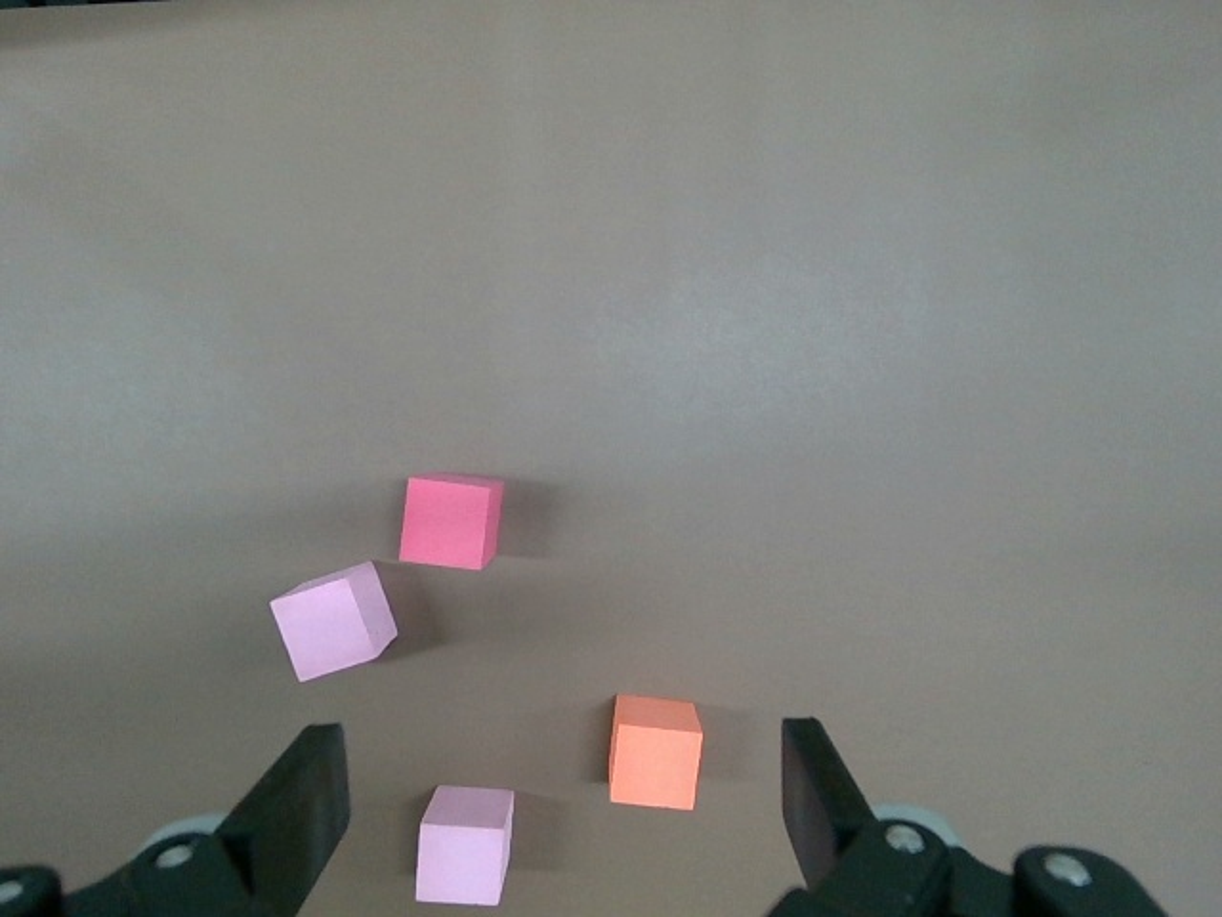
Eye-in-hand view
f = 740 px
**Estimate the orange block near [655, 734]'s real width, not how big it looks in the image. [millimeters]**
64 mm, roughly.

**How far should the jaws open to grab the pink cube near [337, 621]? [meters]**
About 0.08 m across.

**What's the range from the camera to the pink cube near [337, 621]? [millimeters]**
That's 527 mm.

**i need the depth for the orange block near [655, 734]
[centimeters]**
54 cm from the camera.

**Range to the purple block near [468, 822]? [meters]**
Somewhere near 0.55 m.

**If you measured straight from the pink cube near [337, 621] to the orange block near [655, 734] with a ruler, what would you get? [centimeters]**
Somewhere around 24 cm.

